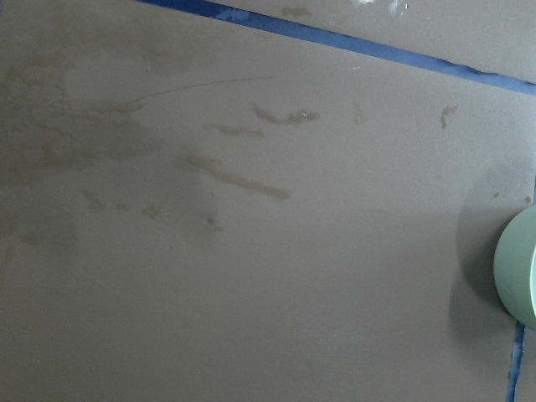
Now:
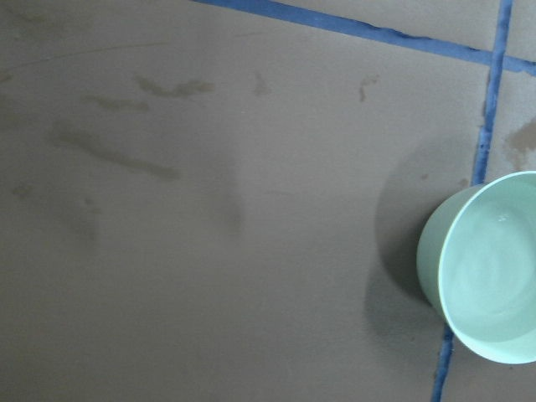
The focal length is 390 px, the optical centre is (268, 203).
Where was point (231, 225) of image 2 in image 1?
[334, 241]
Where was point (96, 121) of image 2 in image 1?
[218, 147]
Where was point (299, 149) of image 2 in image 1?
[391, 171]
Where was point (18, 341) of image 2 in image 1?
[142, 355]
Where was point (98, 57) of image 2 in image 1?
[221, 89]
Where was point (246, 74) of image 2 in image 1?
[347, 104]
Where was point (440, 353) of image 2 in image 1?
[512, 355]
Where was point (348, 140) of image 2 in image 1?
[432, 162]
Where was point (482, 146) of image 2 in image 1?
out of view
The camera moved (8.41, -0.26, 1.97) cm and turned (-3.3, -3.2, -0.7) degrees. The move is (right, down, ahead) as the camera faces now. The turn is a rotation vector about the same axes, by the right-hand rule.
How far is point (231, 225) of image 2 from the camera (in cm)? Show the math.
Same point in image 1: (334, 241)
Lens distortion: small
Without the rotation = (334, 241) rotated by (3.3, 3.2, 0.7) degrees = (356, 220)
Shift in x = 356 - 231 = 125 px
Pixels from centre = 356 - 268 = 88 px
Depth = (focal length * move right - pixels from centre * move ahead) / shift = (390 * 8.41 - 88 * 1.97) / 125 = (3279.9 - 173.36) / 125 = 3106.54 / 125 = 24.9 cm
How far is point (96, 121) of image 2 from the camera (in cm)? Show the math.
Same point in image 1: (218, 147)
Lens distortion: small
Without the rotation = (218, 147) rotated by (3.3, 3.2, 0.7) degrees = (240, 124)
Shift in x = 240 - 96 = 144 px
Pixels from centre = 240 - 268 = -28 px
Depth = (focal length * move right - pixels from centre * move ahead) / shift = (390 * 8.41 - (-28) * 1.97) / 144 = (3279.9 - (-55.16)) / 144 = 3335.06 / 144 = 23.2 cm
